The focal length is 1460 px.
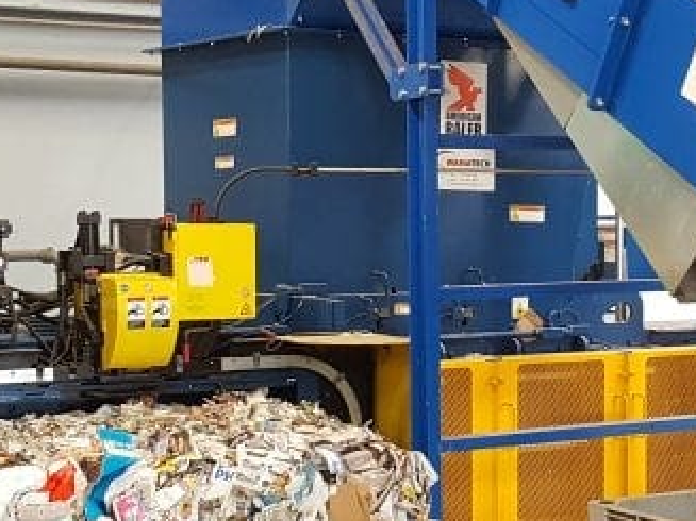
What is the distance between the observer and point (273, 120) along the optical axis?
596cm

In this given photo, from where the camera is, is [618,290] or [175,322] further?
[618,290]

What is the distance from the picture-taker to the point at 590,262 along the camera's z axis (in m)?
6.66

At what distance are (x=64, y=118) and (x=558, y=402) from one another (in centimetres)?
410

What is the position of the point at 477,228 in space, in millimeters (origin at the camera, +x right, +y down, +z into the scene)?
(566, -138, 6307)

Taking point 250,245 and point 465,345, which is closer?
point 250,245

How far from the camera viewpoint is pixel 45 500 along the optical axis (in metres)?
3.97

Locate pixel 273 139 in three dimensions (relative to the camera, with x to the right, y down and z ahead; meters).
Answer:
(-0.30, -0.49, 5.97)

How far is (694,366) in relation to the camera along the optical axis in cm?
630

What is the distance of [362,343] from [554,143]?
0.95 meters

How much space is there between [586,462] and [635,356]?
0.50 metres

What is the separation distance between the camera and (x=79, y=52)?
8905 millimetres

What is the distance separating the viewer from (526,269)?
6.41 meters

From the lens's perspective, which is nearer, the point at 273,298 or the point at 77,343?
the point at 77,343

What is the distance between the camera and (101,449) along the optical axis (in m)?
4.16

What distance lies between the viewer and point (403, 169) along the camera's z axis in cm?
610

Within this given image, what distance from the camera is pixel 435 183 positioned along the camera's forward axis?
4941 mm

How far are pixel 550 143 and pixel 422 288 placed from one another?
25.9 inches

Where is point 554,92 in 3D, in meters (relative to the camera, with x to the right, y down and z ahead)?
(0.61, -0.49, 4.27)

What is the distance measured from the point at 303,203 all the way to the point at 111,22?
3512 mm

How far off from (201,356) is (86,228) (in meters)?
0.58
